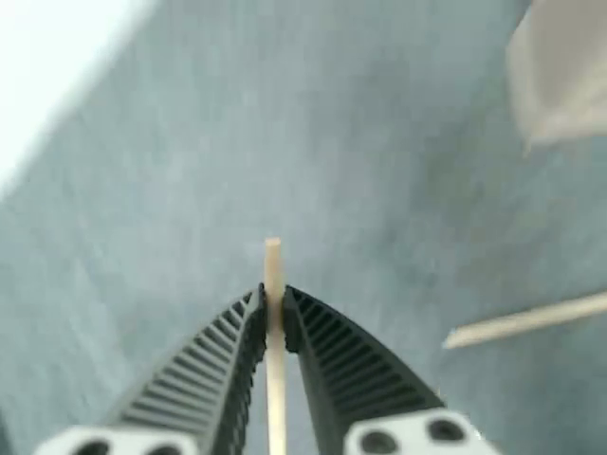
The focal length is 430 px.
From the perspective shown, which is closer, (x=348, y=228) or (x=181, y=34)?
(x=348, y=228)

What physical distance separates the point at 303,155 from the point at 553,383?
21.6 cm

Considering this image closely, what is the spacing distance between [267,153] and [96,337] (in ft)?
0.712

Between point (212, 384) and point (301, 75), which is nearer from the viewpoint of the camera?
point (212, 384)

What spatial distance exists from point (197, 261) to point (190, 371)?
0.254 m

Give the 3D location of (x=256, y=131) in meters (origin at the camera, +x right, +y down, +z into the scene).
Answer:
(-0.034, -0.074, 0.327)

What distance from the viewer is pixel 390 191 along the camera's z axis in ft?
0.960

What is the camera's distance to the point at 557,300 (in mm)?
257

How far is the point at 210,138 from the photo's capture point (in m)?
0.341

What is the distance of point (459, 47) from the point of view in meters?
0.278

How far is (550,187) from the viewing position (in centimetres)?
26.0

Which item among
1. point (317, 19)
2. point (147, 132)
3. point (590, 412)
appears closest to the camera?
point (590, 412)

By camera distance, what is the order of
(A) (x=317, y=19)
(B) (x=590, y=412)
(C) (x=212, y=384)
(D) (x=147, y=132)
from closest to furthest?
(C) (x=212, y=384)
(B) (x=590, y=412)
(A) (x=317, y=19)
(D) (x=147, y=132)

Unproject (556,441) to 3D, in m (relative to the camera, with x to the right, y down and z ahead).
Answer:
(0.151, 0.126, 0.254)

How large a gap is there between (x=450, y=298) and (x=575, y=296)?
0.070 metres

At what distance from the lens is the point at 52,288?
1.274ft

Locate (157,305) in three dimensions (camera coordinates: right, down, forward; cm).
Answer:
(-11.7, 6.3, 34.9)

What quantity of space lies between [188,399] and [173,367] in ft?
0.033

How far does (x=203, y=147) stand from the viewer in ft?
1.124

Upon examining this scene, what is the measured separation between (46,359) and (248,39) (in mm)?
328

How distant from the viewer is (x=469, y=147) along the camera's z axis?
276 millimetres

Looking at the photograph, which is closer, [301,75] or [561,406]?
[561,406]

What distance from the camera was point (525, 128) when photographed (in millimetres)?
265
